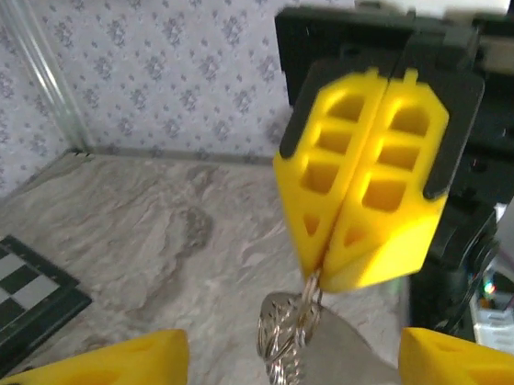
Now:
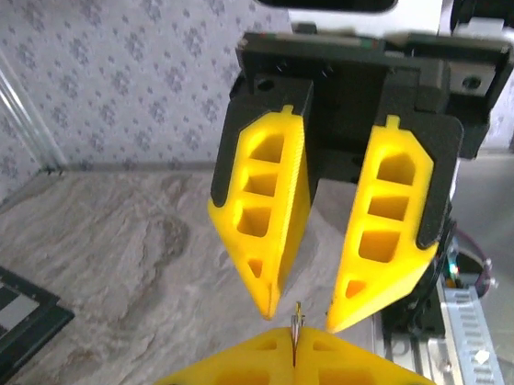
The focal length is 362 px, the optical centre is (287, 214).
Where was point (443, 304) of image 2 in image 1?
[476, 325]
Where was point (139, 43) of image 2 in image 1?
[177, 29]
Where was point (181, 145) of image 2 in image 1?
[210, 136]
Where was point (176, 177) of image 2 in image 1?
[202, 168]
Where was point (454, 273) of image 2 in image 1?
[489, 292]
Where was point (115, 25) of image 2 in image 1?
[155, 8]
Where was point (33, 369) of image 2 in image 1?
[47, 352]
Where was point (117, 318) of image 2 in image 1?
[134, 307]
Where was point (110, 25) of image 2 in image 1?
[150, 8]
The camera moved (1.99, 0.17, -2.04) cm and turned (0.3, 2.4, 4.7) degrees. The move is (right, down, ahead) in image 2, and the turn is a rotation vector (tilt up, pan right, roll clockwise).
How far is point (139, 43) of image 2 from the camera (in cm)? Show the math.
In image 1: (177, 29)
Lens distortion: small
With the camera's turn undone = (177, 29) rotated by (-0.3, -2.4, -4.7) degrees = (146, 39)
Disparity in x = 146 − 139 = 7 px, too small to triangulate
Depth by eye ≈ 65.5 cm
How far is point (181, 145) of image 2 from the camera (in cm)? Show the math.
In image 1: (210, 136)
Lens distortion: small
With the camera's turn undone = (210, 136) rotated by (-0.3, -2.4, -4.7) degrees = (188, 144)
Disparity in x = 188 − 181 = 7 px, too small to triangulate
Depth by eye ≈ 78.9 cm
